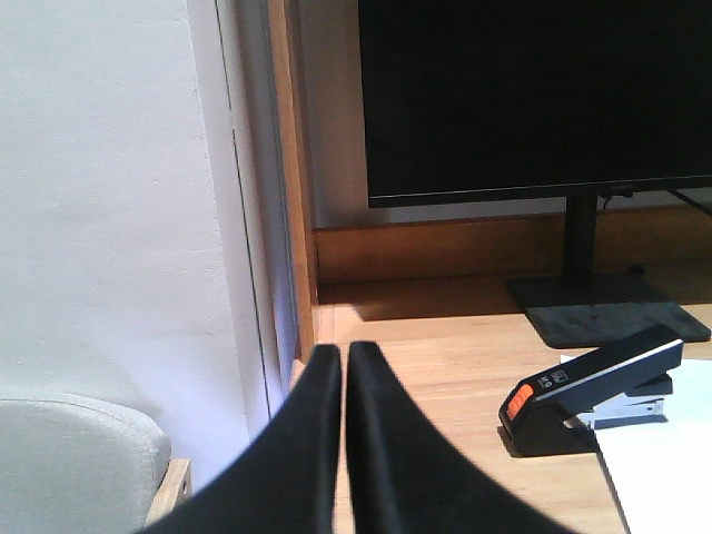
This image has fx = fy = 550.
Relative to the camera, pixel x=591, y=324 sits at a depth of 62.8 cm.
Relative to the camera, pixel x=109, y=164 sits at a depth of 51.9 cm.
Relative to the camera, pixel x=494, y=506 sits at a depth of 6.2 cm.
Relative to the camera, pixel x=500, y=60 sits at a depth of 55.5 cm.
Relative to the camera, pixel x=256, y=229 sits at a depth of 71.4 cm.
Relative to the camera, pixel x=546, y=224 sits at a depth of 78.1 cm.
